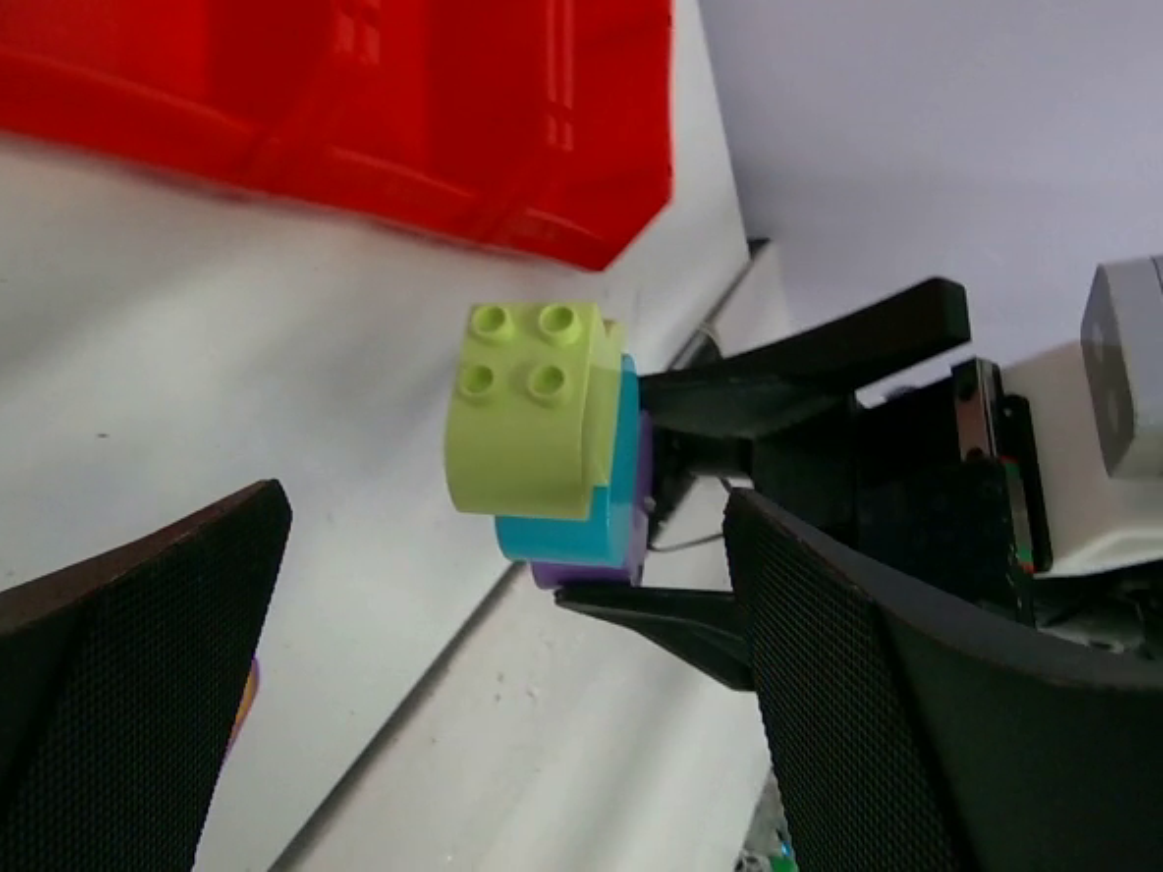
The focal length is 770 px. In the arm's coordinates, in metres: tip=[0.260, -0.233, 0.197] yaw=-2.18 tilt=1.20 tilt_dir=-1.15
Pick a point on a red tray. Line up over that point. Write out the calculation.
Red tray: at (301, 67)
Going straight down, the gripper lands at: (80, 466)
Offset right in the picture ≈ 0.039 m
Offset up in the picture ≈ 0.137 m
Picture right, in the arm's axes = (cos(yaw), sin(yaw)) = (cos(-2.18), sin(-2.18)) = (-0.572, -0.820)
Picture up, in the arm's axes = (-sin(yaw), cos(yaw)) = (0.820, -0.572)
Move = offset right × picture right + offset up × picture up = 0.039 × (-0.572, -0.820) + 0.137 × (0.820, -0.572) = (0.090, -0.110) m
New position = tip + move = (0.260, -0.233) + (0.090, -0.110) = (0.350, -0.343) m
Length of the move = √(0.090² + (-0.110)²) = 0.142 m
Lined up to begin with (within 0.02 m)? 0.142 ≥ 0.02, so no
